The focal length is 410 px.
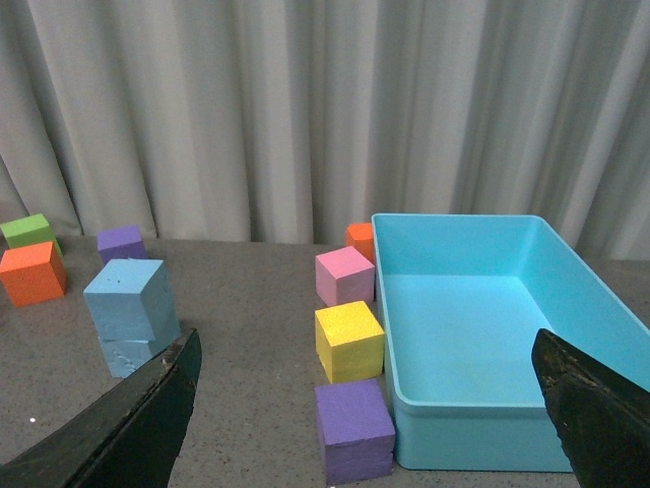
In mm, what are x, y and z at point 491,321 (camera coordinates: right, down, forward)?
(215, 95, 524)

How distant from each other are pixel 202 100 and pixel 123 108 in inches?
5.26

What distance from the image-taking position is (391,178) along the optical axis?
0.70 metres

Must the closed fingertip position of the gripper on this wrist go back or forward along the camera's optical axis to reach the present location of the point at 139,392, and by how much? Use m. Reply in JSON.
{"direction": "back", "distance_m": 0.026}

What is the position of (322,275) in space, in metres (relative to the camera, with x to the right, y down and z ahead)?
(-0.004, 0.035, 0.540)

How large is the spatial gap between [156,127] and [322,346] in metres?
0.44

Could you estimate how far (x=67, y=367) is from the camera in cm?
46.3

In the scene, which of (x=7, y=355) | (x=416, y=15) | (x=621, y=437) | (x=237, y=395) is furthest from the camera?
(x=416, y=15)

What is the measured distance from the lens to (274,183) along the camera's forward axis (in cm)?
67.1

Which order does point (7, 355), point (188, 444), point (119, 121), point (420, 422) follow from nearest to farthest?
1. point (420, 422)
2. point (188, 444)
3. point (7, 355)
4. point (119, 121)

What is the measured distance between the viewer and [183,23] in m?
0.53

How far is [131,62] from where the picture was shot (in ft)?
1.95

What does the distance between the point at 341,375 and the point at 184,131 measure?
0.43 m

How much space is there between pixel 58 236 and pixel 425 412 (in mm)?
716

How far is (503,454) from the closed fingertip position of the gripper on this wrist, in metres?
0.31

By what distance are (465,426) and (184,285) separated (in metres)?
0.44

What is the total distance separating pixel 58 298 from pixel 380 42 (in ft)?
1.91

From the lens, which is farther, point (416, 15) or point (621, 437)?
point (416, 15)

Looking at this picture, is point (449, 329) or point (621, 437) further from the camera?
point (449, 329)

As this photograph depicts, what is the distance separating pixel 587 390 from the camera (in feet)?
0.26

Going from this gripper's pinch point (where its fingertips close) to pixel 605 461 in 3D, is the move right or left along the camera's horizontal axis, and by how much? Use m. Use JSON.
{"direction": "right", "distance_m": 0.046}

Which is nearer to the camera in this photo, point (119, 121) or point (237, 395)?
point (237, 395)

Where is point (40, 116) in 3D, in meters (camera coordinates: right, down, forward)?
(-0.448, -0.208, 0.628)

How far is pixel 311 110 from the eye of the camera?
62.6cm

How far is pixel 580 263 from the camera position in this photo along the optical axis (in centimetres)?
46.3

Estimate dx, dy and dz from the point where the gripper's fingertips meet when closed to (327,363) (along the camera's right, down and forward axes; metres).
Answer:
(-0.006, 0.100, 0.334)

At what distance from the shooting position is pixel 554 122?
599 mm
